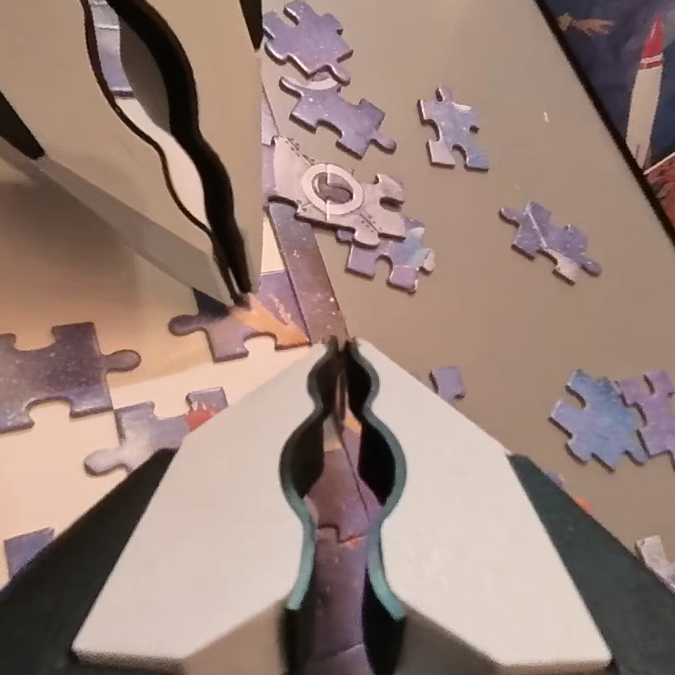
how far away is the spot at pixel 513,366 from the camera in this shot 20.9 centimeters
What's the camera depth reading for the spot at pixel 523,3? 30.2 centimeters
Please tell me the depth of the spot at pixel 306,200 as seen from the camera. 20.8 centimeters
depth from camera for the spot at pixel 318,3 25.4 centimeters
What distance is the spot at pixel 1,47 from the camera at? 12.1 centimeters
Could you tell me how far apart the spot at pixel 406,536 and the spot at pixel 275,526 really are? 1.9 centimeters
